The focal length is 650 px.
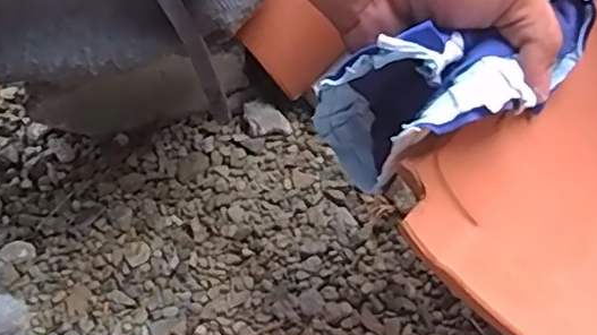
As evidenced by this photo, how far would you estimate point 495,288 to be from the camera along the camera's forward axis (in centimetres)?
31.2

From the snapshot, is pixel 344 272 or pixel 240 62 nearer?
pixel 344 272

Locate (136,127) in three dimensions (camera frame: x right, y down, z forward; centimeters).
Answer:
(-14.3, -3.3, 57.9)

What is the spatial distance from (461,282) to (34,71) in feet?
0.922

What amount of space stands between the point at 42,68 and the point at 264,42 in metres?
0.189

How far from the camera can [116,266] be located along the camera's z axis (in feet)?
1.707

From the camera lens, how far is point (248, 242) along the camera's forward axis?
51.4 cm

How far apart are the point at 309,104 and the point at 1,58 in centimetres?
27.2

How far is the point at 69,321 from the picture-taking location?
50.1 centimetres

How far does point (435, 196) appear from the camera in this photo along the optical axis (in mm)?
320

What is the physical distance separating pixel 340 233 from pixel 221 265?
97 millimetres

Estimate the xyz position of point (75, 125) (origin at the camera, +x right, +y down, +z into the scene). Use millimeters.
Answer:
(-192, -34, 564)

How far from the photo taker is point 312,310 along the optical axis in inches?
18.64

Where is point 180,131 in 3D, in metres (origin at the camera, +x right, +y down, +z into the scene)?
(-0.103, -0.029, 0.574)

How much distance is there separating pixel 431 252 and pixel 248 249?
0.223 m

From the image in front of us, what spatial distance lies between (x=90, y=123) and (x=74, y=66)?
0.553 feet

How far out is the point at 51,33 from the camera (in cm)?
39.4

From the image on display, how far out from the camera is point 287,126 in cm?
57.5

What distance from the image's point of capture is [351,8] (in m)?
0.334
